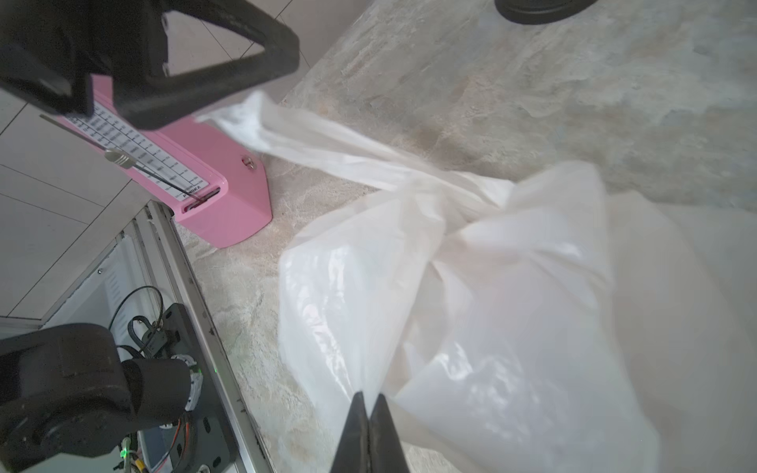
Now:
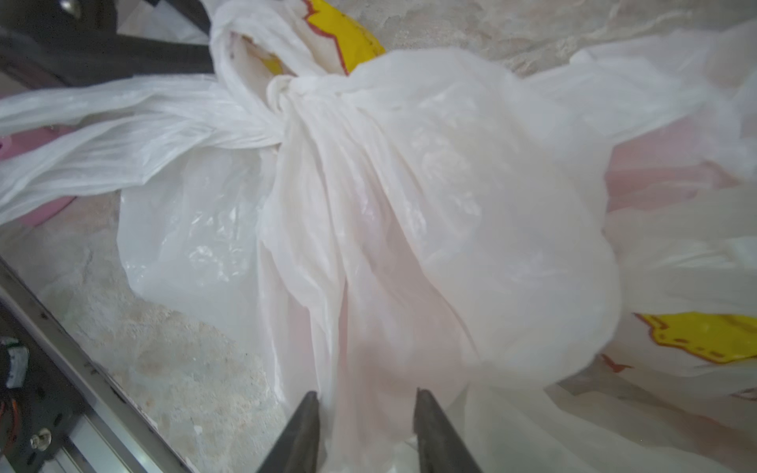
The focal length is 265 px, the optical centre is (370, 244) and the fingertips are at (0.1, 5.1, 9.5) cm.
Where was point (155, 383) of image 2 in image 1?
[300, 470]
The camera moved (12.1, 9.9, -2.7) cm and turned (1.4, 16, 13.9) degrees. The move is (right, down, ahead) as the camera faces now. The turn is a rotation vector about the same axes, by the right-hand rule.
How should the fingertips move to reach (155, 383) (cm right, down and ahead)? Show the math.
Same point in image 1: (300, 470)
Lens distortion: small
With the camera's turn undone = (300, 470) rotated by (-1.4, -16, -13.9) degrees = (278, 524)
Shift in y = 524 - 383 = 141 px
Pixels from centre = 524 - 244 = 280 px
Depth = (focal length * move down - pixels from centre * move ahead) / shift = (265 * 9.9 - 280 * (-2.7)) / 141 = (2623.5 - (-756)) / 141 = 3379.5 / 141 = 24.0 cm
Right of the camera ≈ -19.5 cm
Down from the camera ≈ 11.8 cm
From the fingertips = (right, down, depth) - fingertips = (-19.5, 11.8, 24.0) - (0.1, 5.1, 9.5) = (-19.6, 6.7, 14.5) cm
Between the fingers? no
